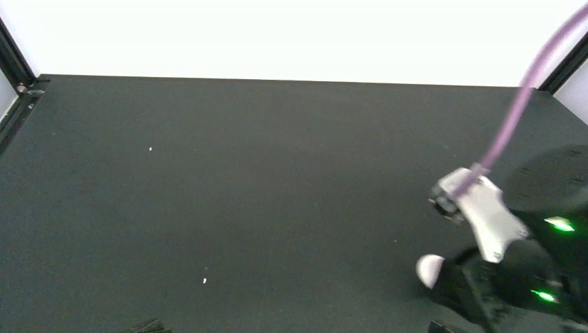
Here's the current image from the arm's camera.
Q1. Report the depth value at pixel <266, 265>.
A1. 35.9 centimeters

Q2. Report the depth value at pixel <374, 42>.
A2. 60.5 centimeters

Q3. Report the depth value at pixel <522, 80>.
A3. 74.6 centimeters

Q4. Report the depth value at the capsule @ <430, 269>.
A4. 30.8 centimeters

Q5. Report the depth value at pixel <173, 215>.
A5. 38.6 centimeters

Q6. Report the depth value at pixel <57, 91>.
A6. 51.2 centimeters

